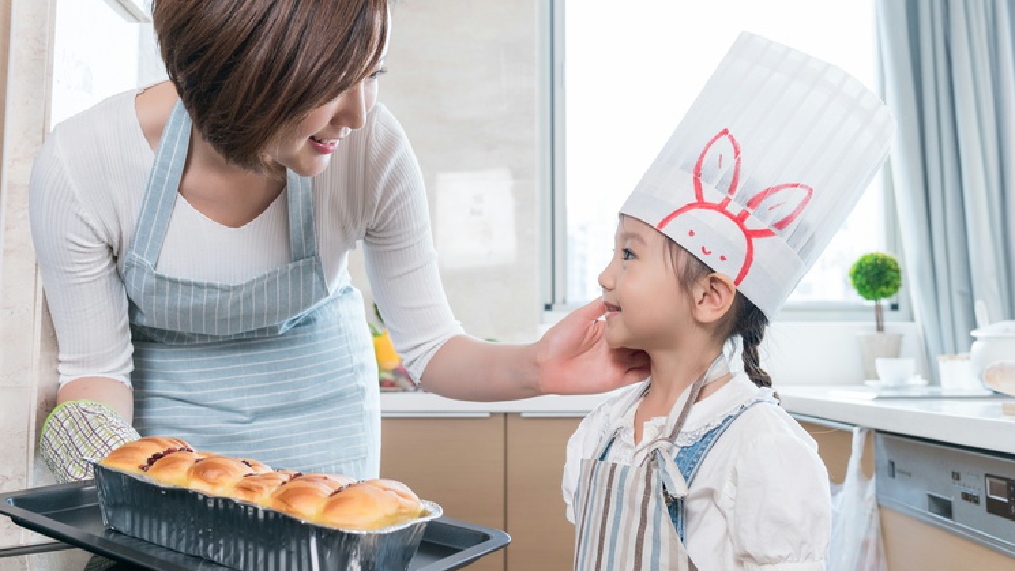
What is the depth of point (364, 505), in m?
0.655
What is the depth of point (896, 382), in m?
2.566
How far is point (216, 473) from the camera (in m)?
0.717
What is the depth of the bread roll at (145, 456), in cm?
75.7
